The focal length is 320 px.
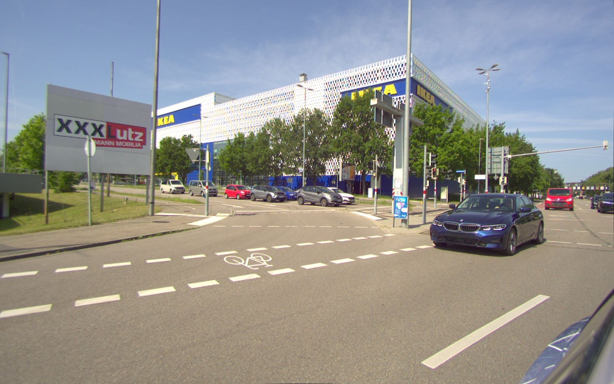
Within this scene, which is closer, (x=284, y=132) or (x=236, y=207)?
(x=236, y=207)

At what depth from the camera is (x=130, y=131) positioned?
61.5 ft

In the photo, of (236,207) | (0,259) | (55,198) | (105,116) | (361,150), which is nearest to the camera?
(0,259)

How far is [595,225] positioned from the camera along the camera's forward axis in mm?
13639

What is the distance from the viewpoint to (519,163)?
5015cm

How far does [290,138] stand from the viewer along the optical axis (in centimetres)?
6750

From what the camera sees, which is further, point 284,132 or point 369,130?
point 284,132

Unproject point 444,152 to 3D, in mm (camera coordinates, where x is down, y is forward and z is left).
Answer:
(-5130, 46979, -20999)

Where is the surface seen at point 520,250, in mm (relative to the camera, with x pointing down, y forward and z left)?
(1458, 7716, -5293)

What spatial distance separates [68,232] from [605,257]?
13.7 meters

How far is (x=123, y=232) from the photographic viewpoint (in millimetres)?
9381

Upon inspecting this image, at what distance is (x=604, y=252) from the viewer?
7662 mm

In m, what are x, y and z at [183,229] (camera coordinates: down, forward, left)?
(1.36, 10.99, 4.14)

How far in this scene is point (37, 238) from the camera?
8100 millimetres

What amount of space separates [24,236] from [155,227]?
3.41m

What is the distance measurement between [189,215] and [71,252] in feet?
27.2

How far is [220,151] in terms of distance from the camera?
3146 inches

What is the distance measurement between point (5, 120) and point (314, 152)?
42919 millimetres

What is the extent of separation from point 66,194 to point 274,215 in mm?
27774

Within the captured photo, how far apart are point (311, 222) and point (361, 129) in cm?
4539

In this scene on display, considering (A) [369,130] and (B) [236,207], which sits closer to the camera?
(B) [236,207]

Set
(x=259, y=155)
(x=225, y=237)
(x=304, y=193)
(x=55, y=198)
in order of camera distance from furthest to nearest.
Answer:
1. (x=259, y=155)
2. (x=55, y=198)
3. (x=304, y=193)
4. (x=225, y=237)

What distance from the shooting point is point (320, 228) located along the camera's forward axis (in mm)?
11825
